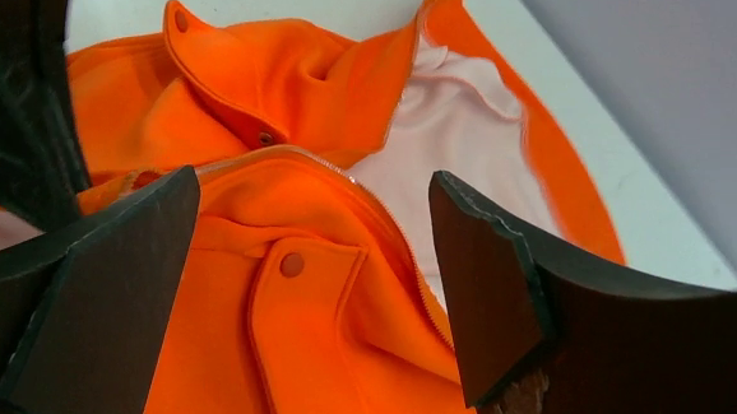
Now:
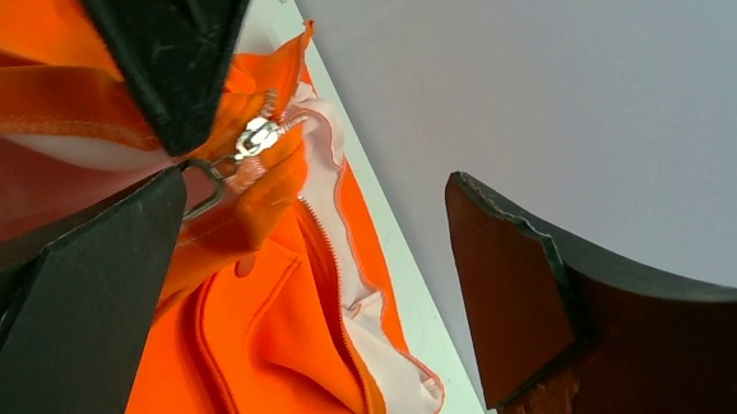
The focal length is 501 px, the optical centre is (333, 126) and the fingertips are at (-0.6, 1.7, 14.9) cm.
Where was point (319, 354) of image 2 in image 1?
[407, 335]
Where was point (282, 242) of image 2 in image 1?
[336, 239]
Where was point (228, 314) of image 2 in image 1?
[294, 307]
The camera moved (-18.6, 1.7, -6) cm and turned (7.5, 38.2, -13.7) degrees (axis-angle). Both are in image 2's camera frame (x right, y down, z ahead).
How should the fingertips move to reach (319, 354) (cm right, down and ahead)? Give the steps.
In image 1: (407, 335)
Lens distortion: small
With the camera's turn undone = (407, 335) rotated by (-7.5, -38.2, 13.7) degrees = (-42, 435)
Parallax in x = -42 - 319 = -361 px
Pixels from centre = -42 - 333 = -375 px
Depth = (focal length * move right - pixels from centre * move ahead) / parallax = (501 * (-18.6) - (-375) * (-6)) / (-361) = (-9318.6 - 2250) / (-361) = -11568.6 / (-361) = 32.0 cm
Right of the camera: about -0.9 cm
Down from the camera: about 14.8 cm
From the fingertips = (right, down, depth) - fingertips = (-0.9, 14.8, 32.0) - (-0.6, 1.7, 14.9) = (-0.3, 13.1, 17.1) cm
Would closing now pinch that exact spot? no
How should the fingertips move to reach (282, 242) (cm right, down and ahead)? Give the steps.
In image 1: (336, 239)
Lens distortion: small
With the camera's turn undone = (336, 239) rotated by (-7.5, -38.2, 13.7) degrees = (-116, 304)
Parallax in x = -116 - 282 = -398 px
Pixels from centre = -116 - 333 = -449 px
Depth = (focal length * move right - pixels from centre * move ahead) / parallax = (501 * (-18.6) - (-449) * (-6)) / (-398) = (-9318.6 - 2694) / (-398) = -12012.6 / (-398) = 30.2 cm
Right of the camera = (x - centre x) * depth / focal length = (282 - 333) * 30.2 / 501 = -3.1 cm
Down from the camera = (y - centre y) * depth / focal length = (242 - 126) * 30.2 / 501 = 7.0 cm
From the fingertips = (right, down, depth) - fingertips = (-3.1, 7.0, 30.2) - (-0.6, 1.7, 14.9) = (-2.5, 5.3, 15.3) cm
Would closing now pinch that exact spot? no
